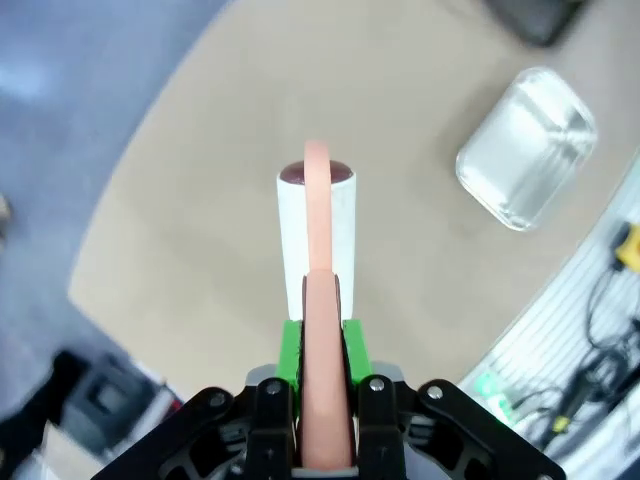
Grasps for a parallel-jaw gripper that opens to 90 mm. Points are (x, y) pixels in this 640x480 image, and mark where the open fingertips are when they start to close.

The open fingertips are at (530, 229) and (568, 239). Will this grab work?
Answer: No

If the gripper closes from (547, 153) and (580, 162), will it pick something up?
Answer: Yes

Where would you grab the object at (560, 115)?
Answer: [[542, 157], [580, 168]]

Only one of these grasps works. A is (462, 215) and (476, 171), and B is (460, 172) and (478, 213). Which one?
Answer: A

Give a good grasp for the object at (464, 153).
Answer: [[453, 193], [477, 184]]

